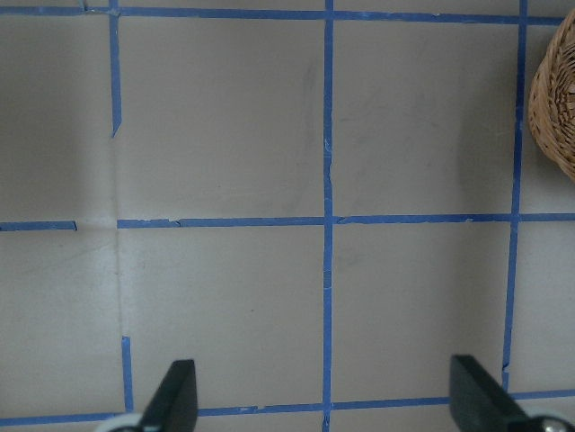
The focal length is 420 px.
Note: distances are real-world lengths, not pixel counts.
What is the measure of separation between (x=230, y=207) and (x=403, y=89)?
0.25 metres

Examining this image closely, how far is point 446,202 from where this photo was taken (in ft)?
1.69

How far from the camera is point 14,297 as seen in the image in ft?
1.60

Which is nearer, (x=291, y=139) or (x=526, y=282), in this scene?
(x=291, y=139)

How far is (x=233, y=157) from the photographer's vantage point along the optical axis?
0.49m

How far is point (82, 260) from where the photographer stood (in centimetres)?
48.9

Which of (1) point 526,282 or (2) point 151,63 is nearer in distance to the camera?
(2) point 151,63

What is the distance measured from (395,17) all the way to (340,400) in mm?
471

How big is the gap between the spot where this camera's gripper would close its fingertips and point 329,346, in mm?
381

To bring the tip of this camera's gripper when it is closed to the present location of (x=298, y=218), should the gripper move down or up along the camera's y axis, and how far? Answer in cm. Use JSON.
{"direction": "up", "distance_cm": 5.5}

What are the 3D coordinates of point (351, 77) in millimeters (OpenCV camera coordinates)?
(73, -161, 489)

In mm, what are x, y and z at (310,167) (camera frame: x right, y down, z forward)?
(25, -57, 497)

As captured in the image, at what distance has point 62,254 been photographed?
0.49 metres

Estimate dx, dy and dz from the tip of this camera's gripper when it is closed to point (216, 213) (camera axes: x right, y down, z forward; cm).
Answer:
(-9.7, -6.0, 33.4)

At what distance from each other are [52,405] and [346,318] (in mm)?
374

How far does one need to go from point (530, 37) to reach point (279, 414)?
1.823 feet

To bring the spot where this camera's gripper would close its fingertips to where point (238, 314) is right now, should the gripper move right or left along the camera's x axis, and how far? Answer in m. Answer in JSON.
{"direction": "left", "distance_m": 0.074}

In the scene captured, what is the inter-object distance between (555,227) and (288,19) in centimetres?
41.8

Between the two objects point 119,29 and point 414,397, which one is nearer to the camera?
point 119,29

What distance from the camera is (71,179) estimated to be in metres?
0.48

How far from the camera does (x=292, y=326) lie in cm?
51.7

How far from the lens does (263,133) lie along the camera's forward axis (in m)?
0.49

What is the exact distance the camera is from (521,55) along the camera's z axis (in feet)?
1.64

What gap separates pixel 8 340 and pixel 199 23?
432 mm

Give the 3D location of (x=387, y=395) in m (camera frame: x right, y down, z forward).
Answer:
(0.126, 0.231, 0.537)
